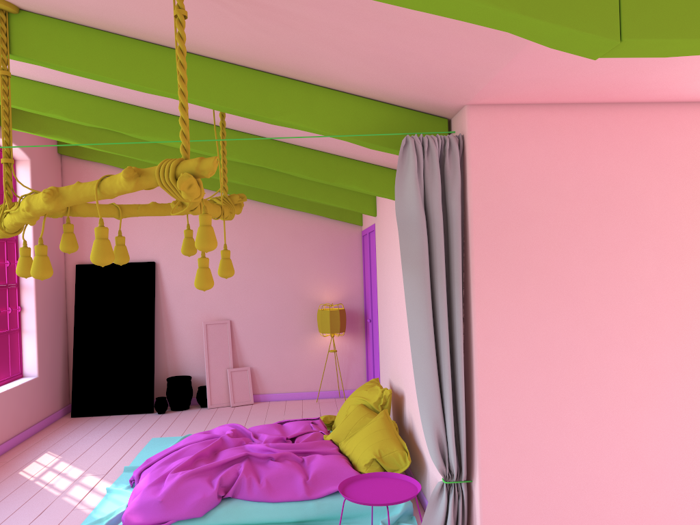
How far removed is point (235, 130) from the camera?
18.5 ft

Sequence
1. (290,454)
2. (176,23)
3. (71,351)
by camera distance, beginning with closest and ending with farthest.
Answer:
(176,23), (290,454), (71,351)

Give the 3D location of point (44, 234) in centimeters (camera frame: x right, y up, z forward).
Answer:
(-423, 48, 840)

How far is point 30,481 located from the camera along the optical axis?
19.8 ft

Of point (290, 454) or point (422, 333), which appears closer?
point (422, 333)

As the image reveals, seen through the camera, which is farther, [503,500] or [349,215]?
[349,215]

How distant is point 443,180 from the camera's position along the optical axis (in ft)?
11.7

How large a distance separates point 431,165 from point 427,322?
904 mm

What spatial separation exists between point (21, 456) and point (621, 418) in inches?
253

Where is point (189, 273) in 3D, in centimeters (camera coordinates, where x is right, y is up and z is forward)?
(-244, -7, 923)

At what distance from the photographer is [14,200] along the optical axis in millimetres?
7994

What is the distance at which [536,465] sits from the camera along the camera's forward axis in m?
3.47

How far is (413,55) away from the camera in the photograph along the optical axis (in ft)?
9.46

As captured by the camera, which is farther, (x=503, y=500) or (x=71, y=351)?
(x=71, y=351)

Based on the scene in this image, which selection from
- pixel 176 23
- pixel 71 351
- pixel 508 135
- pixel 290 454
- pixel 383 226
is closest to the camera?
pixel 176 23

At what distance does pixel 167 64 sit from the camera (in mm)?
3618

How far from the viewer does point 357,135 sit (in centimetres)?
346

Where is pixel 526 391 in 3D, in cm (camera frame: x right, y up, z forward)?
(101, -70, 346)

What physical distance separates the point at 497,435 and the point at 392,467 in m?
1.76

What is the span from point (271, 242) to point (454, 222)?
6.14m

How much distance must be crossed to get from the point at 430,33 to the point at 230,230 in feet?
23.1

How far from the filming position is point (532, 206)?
3.46 meters

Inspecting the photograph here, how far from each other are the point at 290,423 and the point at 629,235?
4.09 metres
